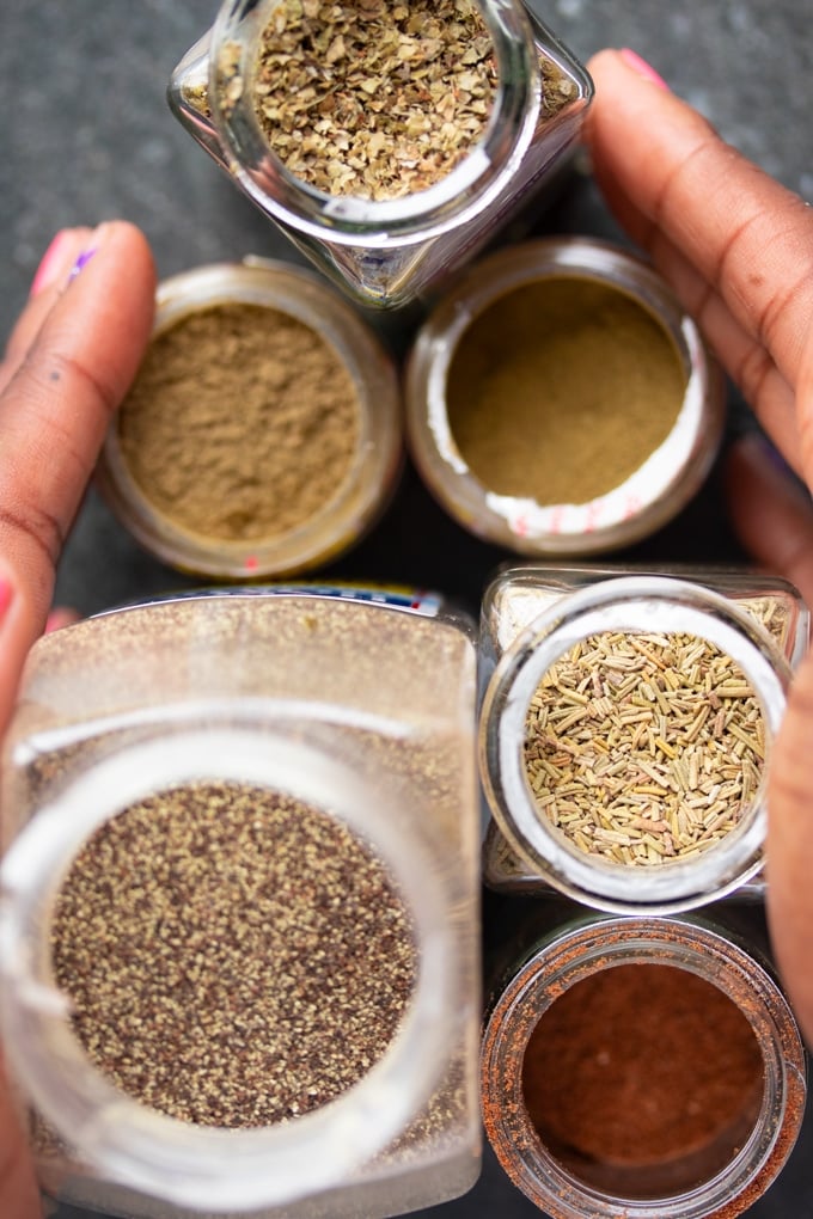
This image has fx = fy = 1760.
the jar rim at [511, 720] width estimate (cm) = 4.1
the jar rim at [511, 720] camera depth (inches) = 8.5
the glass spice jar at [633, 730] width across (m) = 0.044
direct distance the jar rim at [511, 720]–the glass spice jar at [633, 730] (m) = 0.019
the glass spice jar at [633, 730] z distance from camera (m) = 0.225
